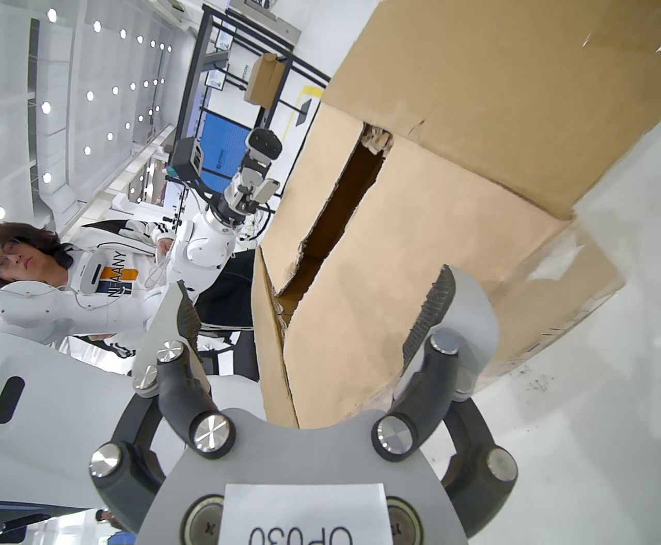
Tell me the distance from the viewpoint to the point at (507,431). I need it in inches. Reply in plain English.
In camera coordinates, the point at (507,431) has a depth of 8.2 inches.

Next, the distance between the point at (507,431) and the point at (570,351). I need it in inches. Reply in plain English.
The distance from the point at (507,431) to the point at (570,351) is 3.6 inches.

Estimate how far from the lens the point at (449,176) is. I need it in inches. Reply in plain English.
In this image, the depth of the point at (449,176) is roughly 5.8 inches.

